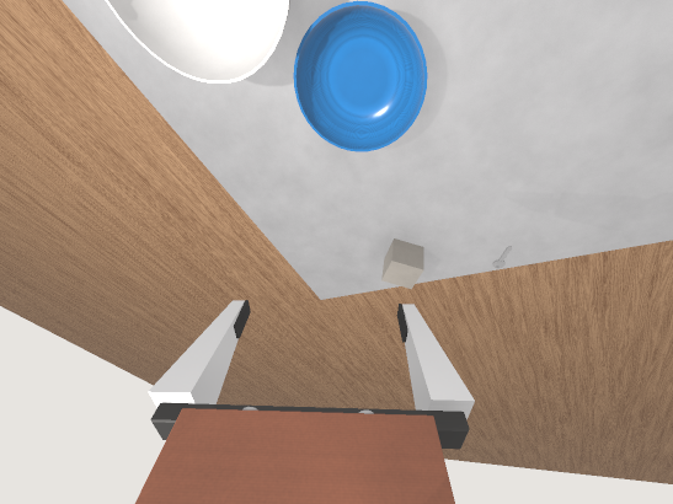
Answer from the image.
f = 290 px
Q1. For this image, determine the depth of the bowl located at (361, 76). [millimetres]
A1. Maybe 337 mm.

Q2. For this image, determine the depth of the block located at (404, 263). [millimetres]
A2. Maybe 469 mm.

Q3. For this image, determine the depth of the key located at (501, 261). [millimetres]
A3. Maybe 488 mm.

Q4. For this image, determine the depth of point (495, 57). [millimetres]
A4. Maybe 301 mm.

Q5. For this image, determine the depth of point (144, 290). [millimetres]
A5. Maybe 2163 mm.

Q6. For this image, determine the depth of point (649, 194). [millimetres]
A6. Maybe 365 mm.

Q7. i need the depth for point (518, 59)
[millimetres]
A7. It's roughly 298 mm from the lens.

